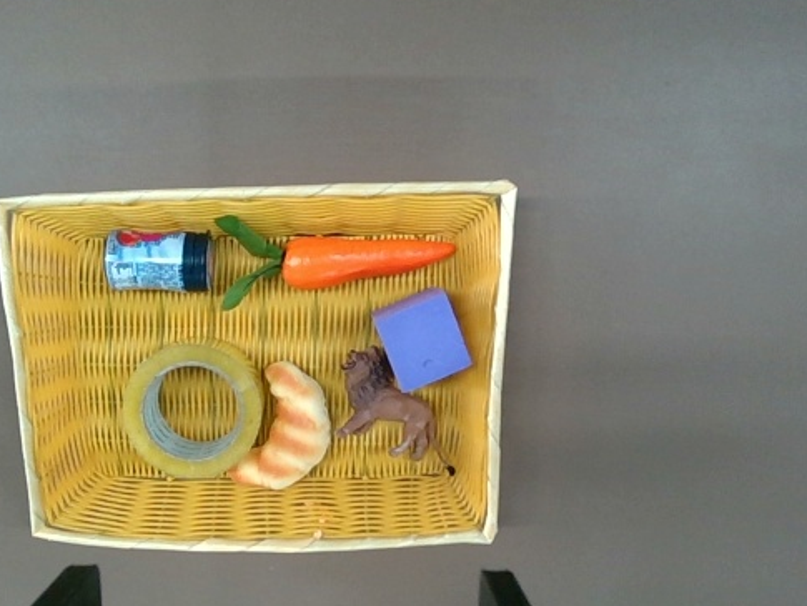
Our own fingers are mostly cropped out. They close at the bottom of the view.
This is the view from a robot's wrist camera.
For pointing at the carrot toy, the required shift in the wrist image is up.
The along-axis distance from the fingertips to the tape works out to 35.9 centimetres.
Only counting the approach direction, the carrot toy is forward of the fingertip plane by 36.1 centimetres.
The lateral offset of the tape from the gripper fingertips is 11.5 centimetres to the left.
